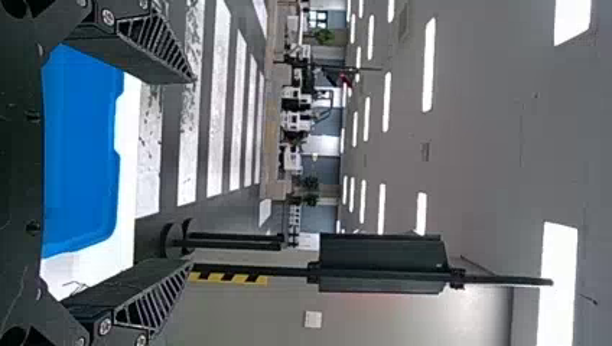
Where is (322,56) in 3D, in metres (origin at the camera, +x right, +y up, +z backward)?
(0.496, 3.573, -9.710)

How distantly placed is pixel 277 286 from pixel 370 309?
74.8cm

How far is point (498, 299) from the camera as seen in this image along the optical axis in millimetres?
2450

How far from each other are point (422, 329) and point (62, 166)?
8.747 ft

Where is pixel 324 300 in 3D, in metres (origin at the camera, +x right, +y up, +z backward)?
(0.136, -1.019, -2.448)

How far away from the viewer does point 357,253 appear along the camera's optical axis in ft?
5.858

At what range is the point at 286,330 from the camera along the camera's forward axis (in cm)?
244.7

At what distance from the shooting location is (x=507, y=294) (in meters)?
2.451

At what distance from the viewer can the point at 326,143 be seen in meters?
10.359

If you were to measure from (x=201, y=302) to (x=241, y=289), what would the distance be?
0.335 m

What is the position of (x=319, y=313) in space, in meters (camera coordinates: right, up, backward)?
(0.102, -1.116, -2.436)

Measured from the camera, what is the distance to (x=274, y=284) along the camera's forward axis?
2470 millimetres

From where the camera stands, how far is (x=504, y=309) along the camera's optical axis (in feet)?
8.026

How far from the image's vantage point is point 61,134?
414 millimetres

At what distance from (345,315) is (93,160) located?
2397 mm

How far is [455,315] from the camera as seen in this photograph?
7.999ft

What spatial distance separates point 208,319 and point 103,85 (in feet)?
8.035

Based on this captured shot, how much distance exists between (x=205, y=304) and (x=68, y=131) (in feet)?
7.777
